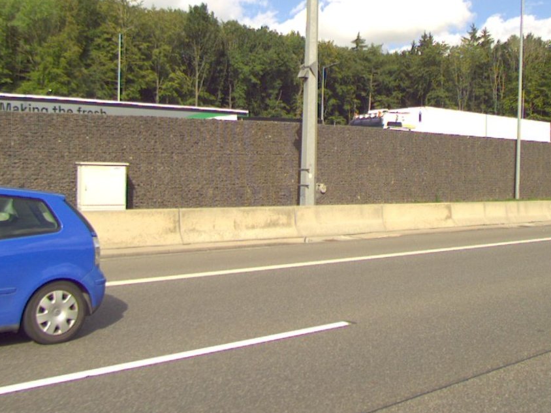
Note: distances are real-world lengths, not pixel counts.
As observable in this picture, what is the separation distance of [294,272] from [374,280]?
4.71ft

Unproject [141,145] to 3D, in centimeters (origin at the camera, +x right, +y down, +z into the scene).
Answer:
(-388, -169, 1868)

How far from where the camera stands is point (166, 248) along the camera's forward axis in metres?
13.3

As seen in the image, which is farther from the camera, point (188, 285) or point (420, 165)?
point (420, 165)

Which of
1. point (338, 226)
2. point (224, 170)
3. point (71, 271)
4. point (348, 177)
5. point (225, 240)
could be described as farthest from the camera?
point (348, 177)

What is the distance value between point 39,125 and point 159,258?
23.6 feet

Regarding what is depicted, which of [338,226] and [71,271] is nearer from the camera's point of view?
[71,271]

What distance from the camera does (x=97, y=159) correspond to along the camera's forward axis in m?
18.1

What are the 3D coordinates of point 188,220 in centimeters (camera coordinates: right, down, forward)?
(-197, 29, 1461)

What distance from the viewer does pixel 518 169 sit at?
31209mm

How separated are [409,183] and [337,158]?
4.15 meters

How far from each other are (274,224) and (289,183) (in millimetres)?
5614

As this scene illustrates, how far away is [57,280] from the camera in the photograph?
590 cm

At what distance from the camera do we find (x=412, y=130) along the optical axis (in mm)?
25800

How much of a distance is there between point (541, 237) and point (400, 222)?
12.8 ft

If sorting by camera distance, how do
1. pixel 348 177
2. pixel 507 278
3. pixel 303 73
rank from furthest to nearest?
1. pixel 348 177
2. pixel 303 73
3. pixel 507 278

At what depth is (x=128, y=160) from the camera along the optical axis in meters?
18.6

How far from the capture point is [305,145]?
19.2 meters

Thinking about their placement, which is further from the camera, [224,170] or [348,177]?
[348,177]

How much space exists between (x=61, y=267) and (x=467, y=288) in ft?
18.7

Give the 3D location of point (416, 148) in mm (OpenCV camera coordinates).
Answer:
(5684, -2254, 26038)

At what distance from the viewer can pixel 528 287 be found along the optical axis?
937 cm

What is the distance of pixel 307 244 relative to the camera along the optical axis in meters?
15.1
